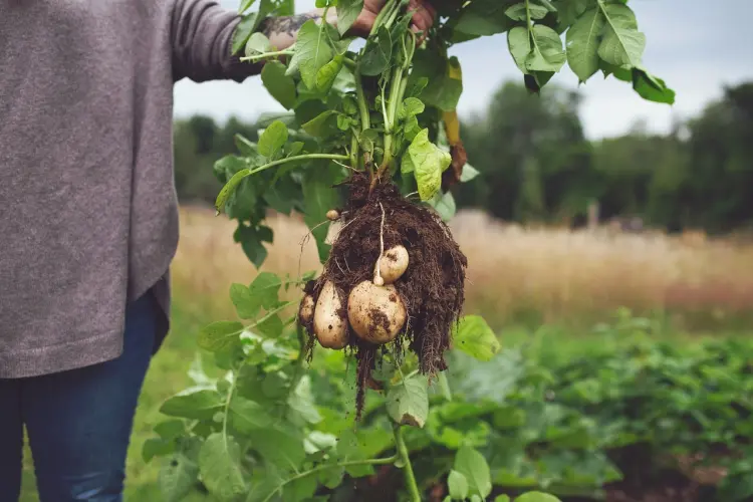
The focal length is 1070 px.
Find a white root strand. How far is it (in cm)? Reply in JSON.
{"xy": [382, 251], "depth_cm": 111.6}
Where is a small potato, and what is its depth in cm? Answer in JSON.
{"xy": [329, 318], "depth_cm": 111.8}
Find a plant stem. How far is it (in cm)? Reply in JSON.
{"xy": [298, 159], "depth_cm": 124.7}
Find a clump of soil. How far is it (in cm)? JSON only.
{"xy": [414, 285], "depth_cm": 113.0}
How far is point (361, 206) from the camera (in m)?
1.186
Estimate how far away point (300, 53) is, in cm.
119.5
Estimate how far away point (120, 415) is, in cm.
142.0
